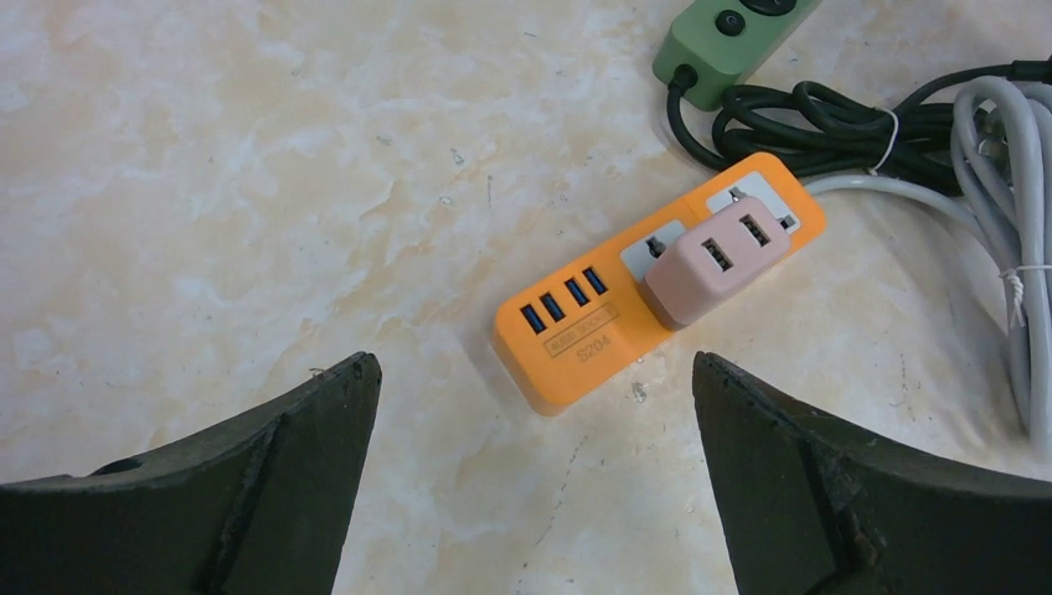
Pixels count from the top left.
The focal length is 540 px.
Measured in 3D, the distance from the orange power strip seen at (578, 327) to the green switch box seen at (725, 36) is 0.18 meters.
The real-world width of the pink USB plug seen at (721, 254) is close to 0.03 meters.
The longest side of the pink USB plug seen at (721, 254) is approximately 0.06 meters.
